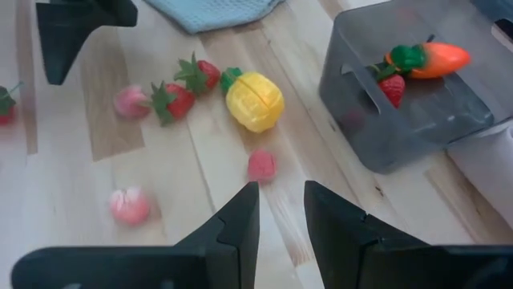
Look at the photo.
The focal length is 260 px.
Measuring sideways from the red strawberry at (393,85), which edge of the frame, right or left, could a ruler reach only in the longest distance?
left
Cutting a strip off one side of this photo to lose the carrot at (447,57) but keep the fruit at (255,103), which side should I cut, left or right?
right
If a visual-servo error is the fruit at (255,103)'s pixel position minus the red strawberry at (393,85)'s, does the x part of that error point left or right?
left
Suppose the carrot and a cup placed at the exact middle of the image trade positions. Which way does the cup travel, right or left?
right
